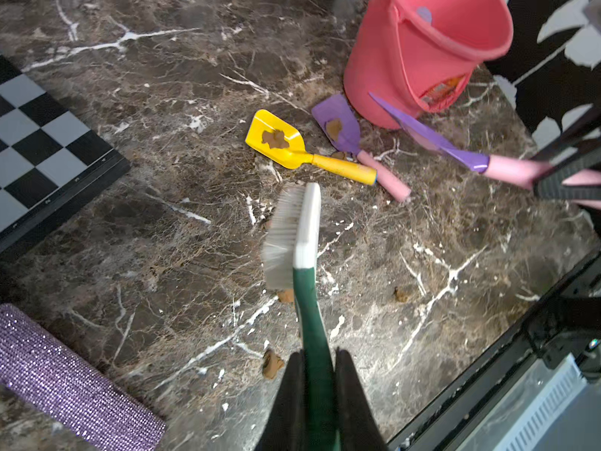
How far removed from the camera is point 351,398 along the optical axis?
0.071 metres

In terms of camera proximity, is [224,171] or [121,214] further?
[224,171]

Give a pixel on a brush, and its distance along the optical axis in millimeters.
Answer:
[306,273], 116 millimeters

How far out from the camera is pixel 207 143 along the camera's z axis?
0.362 metres

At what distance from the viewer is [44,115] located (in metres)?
0.293

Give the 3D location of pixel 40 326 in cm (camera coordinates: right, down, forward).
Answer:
(-23.9, 8.7, 25.0)

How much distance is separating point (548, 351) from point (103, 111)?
0.733 metres

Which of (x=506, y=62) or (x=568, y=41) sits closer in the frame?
(x=568, y=41)

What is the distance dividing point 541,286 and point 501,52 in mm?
385

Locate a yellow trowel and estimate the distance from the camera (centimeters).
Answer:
(279,146), 37.6 centimeters

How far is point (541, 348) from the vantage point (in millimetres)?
388

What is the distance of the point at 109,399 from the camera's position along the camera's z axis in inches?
9.31

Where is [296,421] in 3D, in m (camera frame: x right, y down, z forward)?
(-0.001, 0.046, 0.065)

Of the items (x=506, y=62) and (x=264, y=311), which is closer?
(x=264, y=311)

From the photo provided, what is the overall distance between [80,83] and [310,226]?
0.397 m

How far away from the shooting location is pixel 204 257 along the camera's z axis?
12.53 inches

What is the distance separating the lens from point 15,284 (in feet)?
0.885

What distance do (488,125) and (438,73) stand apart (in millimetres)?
325

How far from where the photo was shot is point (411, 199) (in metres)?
0.425
